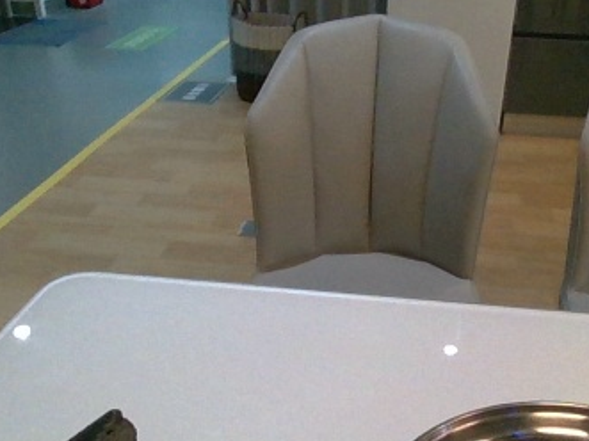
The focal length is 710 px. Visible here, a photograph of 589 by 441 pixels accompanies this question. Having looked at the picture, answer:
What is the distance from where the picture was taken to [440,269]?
1.43 metres

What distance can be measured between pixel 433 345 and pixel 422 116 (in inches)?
28.59

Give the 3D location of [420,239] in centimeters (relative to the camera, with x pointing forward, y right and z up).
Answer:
(146.3, 26.3, -3.9)

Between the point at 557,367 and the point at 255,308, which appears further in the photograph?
the point at 255,308

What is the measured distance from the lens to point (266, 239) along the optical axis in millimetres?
1442

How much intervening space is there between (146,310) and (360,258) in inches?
29.45

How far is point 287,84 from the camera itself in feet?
4.46

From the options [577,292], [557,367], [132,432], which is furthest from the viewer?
[577,292]

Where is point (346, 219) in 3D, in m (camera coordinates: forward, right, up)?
(1.492, 0.110, 0.000)

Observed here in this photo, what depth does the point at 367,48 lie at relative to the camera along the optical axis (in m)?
1.37

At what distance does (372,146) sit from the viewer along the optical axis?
1.44 m

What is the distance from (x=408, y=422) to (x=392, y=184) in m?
0.87

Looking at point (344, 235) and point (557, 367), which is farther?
point (344, 235)

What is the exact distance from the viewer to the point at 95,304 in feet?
2.69

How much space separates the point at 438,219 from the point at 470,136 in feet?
0.62

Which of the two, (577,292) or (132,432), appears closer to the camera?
(132,432)

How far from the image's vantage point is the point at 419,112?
136.4 centimetres

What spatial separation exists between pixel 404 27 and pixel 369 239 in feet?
1.42

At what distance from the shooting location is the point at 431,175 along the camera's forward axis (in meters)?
1.39

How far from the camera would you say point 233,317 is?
0.79 m

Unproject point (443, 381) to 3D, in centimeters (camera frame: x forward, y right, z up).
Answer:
(66.9, 14.5, -15.6)

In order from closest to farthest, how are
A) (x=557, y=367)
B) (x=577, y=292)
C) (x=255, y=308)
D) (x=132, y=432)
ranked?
(x=132, y=432) < (x=557, y=367) < (x=255, y=308) < (x=577, y=292)

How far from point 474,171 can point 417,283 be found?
24.7 centimetres
